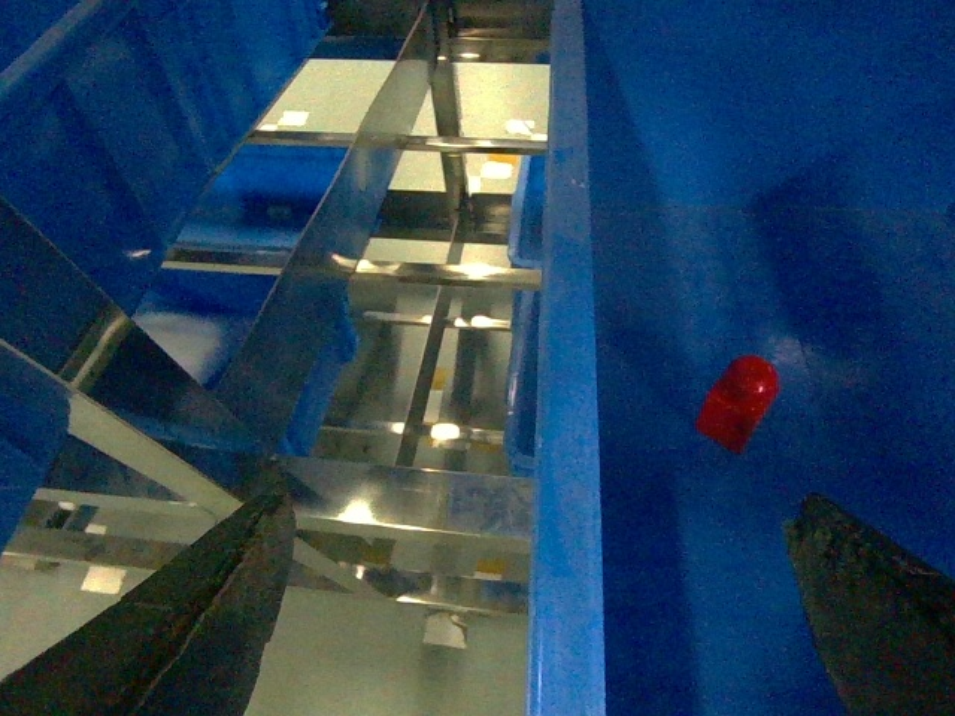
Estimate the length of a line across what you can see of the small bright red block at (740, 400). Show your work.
True size ≈ 3.0 cm
Endpoints: (715, 385), (763, 415)
Apparent size = √((763 − 715)² + (415 − 385)²) = 57 px
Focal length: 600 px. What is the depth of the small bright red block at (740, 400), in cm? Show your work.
Distance = focal length × true size ÷ apparent size = 600 × 3.0 ÷ 57 = 31.6 cm
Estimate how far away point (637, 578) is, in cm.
31.5
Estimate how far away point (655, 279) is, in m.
0.455
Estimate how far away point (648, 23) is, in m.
0.400
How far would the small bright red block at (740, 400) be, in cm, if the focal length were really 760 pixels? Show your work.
Distance = focal length × true size ÷ apparent size = 760 × 3.0 ÷ 57 = 40.0 cm
